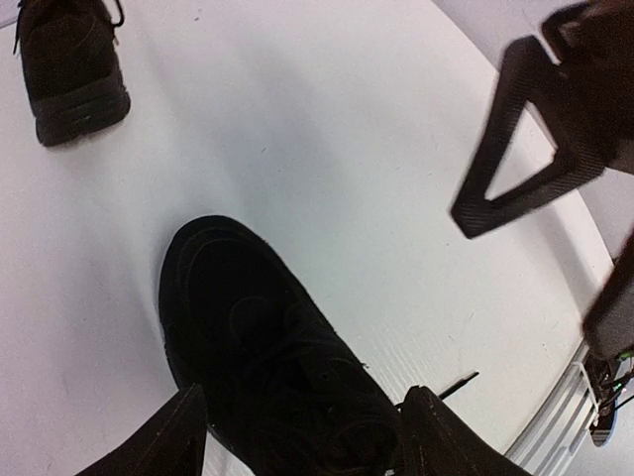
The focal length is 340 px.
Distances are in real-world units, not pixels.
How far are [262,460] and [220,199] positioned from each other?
0.19m

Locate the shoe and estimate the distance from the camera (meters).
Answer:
[268,358], 0.159 meters

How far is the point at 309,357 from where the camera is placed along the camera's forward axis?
0.536 feet

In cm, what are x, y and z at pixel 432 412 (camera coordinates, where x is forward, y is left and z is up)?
(7.6, -3.2, -4.7)

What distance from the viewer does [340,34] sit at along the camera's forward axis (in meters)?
0.39

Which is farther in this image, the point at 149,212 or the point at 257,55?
the point at 257,55

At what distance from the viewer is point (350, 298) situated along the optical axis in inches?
10.37

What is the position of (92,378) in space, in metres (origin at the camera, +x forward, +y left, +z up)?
(0.186, 0.149, -0.101)

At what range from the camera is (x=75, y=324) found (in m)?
0.20

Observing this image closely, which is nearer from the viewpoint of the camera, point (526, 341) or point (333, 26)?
point (526, 341)

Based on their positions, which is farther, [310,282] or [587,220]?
[587,220]

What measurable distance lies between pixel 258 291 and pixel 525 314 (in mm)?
308

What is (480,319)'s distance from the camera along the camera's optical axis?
294 mm

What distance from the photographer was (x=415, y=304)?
0.28 m

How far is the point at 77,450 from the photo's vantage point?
162 mm

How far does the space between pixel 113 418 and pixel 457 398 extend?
0.913ft

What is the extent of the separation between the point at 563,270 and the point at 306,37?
45.2cm

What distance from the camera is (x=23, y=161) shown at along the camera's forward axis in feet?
0.72
